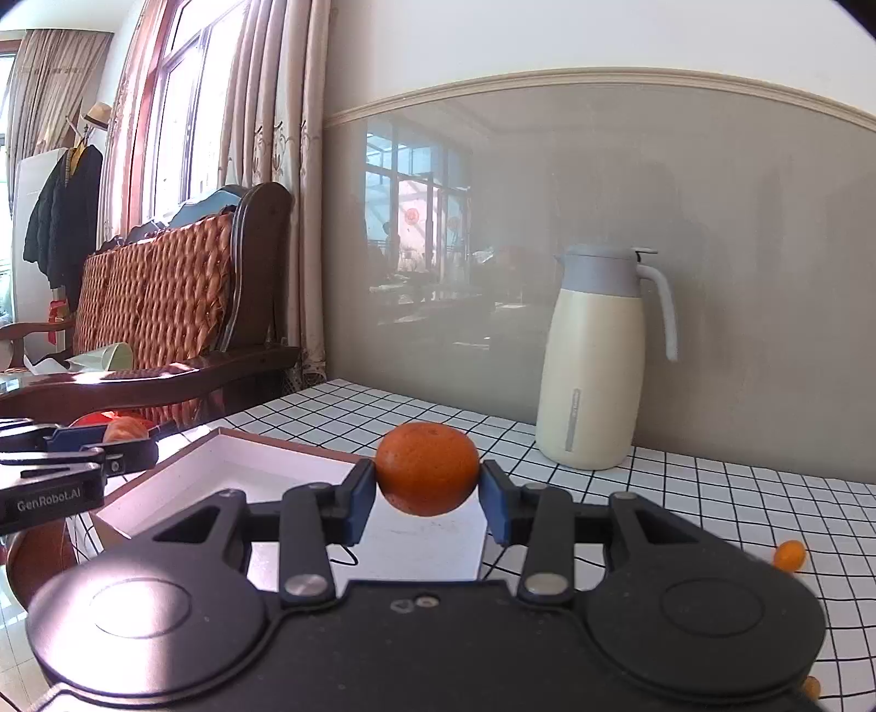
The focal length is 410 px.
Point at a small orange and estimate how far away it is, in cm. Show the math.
Location: (427, 465)
Edges: (376, 469), (478, 469)
Size in the image = 478 − 376 = 102 px
Real size ≈ 3.3 cm
Distance = focal length × real size / size in the image = 410 × 3.3 / 102 = 13.3 cm
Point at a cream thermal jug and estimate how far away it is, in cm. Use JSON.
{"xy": [594, 357], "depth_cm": 44.0}
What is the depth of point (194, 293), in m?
0.750
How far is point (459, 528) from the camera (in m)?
0.362
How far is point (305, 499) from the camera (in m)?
0.088
